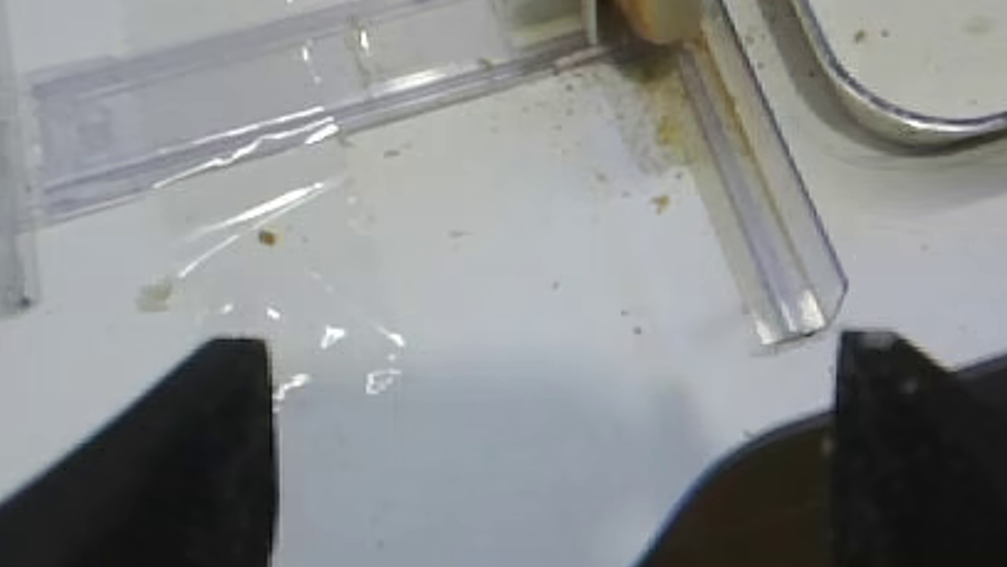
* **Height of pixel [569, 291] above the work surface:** 0.0 cm
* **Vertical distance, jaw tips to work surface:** 14.3 cm
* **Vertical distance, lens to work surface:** 26.4 cm
